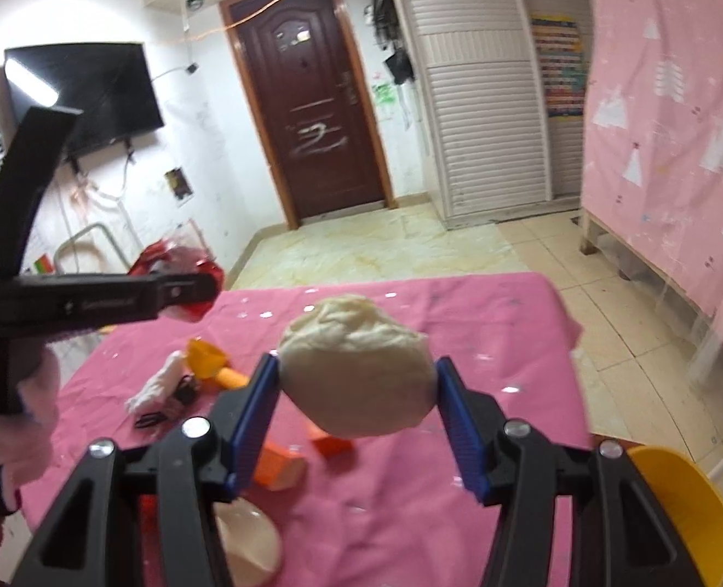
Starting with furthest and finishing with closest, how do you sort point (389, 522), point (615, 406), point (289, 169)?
point (289, 169)
point (615, 406)
point (389, 522)

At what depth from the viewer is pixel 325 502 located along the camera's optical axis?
0.173m

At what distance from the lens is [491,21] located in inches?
52.42

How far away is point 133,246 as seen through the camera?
127.2 centimetres

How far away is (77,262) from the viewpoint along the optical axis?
920 mm

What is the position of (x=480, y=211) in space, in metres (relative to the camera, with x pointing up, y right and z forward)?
(0.516, 0.759, 2.009)

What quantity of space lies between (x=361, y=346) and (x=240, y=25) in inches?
111.01

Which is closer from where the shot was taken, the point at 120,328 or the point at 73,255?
the point at 120,328

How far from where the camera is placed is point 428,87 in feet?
5.219

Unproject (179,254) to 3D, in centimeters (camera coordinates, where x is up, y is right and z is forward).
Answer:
(2.4, -11.5, 19.0)

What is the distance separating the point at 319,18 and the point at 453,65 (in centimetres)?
116.1

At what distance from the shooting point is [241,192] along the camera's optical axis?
2549 millimetres

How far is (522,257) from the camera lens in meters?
1.640

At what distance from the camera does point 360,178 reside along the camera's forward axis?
2546 millimetres

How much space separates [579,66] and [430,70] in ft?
3.424

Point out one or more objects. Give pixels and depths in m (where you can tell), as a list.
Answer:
- yellow bin [689, 519]
- wadded white paper ball [355, 371]: 0.103 m
- white crumpled scrap [158, 385]: 0.246 m

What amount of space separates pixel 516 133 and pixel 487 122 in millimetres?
202

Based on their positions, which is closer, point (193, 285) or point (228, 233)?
point (193, 285)
